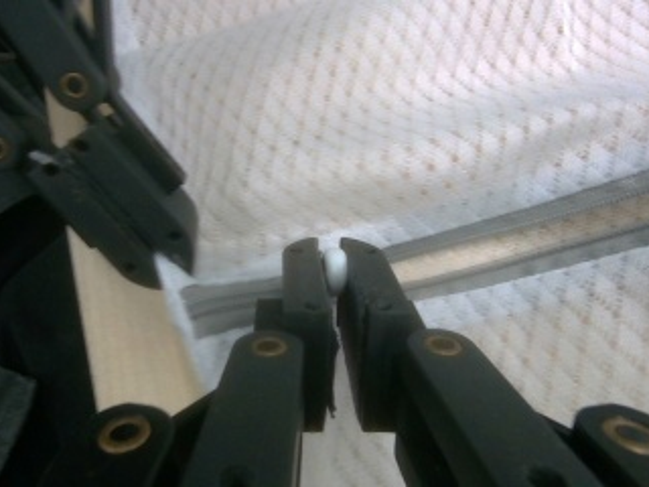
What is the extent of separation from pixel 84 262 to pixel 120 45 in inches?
3.16

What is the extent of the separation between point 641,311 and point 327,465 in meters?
0.096

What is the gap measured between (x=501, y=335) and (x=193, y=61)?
13.3cm

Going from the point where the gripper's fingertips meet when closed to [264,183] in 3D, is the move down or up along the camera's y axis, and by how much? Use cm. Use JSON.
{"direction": "up", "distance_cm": 2.6}

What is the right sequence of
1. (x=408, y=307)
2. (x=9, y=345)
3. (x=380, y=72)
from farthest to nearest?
(x=9, y=345) > (x=380, y=72) > (x=408, y=307)

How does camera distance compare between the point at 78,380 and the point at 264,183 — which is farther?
the point at 78,380

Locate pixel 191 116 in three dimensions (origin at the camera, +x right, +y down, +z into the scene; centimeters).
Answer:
(-4.5, -4.3, 14.7)

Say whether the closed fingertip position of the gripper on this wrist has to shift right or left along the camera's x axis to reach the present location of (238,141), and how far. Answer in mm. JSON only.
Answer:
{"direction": "left", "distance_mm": 28}

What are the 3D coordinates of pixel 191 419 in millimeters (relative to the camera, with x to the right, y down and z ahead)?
(-19, 25, 60)

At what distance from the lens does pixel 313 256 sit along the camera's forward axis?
0.295ft

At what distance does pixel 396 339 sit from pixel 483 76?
0.111m

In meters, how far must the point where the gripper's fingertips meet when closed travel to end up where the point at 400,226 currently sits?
0.035

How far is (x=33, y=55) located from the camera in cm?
7.8

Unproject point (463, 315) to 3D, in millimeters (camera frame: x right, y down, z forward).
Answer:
(39, 20, 128)

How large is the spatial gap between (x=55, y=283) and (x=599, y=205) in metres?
0.201

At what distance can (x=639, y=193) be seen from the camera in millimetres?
136

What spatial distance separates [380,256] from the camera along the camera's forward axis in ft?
0.296

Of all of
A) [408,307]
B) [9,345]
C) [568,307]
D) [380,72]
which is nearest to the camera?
[408,307]

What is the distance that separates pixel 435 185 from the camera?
0.139 metres

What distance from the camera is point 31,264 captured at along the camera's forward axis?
7.09 inches

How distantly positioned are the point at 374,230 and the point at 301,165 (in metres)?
0.032

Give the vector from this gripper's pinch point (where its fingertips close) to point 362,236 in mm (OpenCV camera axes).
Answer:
(12, -9, 24)

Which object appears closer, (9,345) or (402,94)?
(402,94)

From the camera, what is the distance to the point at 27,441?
169 millimetres

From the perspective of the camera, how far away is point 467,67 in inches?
5.87

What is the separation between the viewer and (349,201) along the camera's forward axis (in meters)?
0.139

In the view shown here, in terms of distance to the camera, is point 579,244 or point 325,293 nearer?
point 325,293
